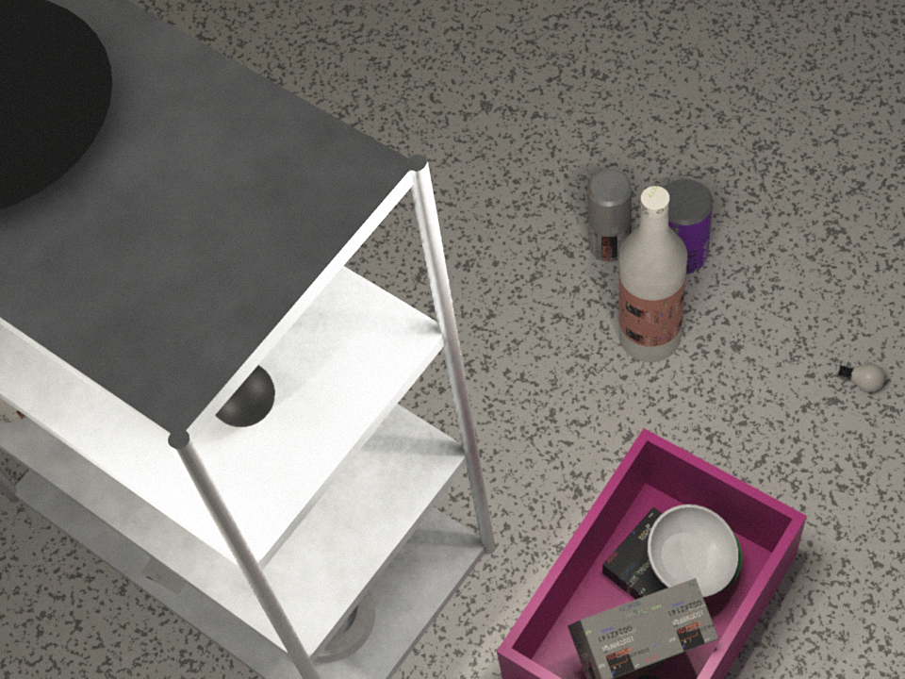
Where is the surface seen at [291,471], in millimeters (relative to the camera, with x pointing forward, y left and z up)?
(1350, 135, -110)

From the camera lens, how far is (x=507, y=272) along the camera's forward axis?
203.2 centimetres

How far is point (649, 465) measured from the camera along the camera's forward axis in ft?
5.983

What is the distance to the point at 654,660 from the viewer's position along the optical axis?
162.2 centimetres

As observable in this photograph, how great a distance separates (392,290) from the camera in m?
2.034

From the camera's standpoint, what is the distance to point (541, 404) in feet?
6.360

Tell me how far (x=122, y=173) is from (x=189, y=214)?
67 mm

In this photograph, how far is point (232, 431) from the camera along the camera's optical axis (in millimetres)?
1373

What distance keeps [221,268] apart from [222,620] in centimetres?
76.9

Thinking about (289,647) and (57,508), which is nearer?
(289,647)

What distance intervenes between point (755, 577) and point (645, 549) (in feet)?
0.420

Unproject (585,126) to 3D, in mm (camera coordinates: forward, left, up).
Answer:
(2129, -176, 281)

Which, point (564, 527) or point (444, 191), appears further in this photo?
point (444, 191)

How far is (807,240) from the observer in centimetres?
201.5

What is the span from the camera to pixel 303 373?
4.574 ft

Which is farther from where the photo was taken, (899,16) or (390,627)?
(899,16)

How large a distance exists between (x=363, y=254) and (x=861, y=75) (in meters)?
0.700
